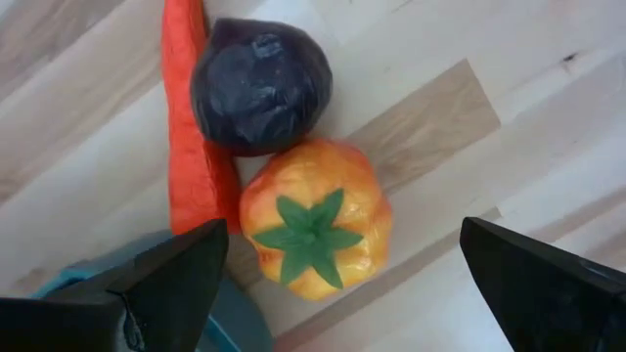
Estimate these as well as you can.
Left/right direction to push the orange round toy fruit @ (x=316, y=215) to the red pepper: left.
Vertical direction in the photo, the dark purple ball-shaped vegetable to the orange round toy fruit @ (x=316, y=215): down.
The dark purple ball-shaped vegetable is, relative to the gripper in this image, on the left.
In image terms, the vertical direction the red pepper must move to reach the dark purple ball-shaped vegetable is up.
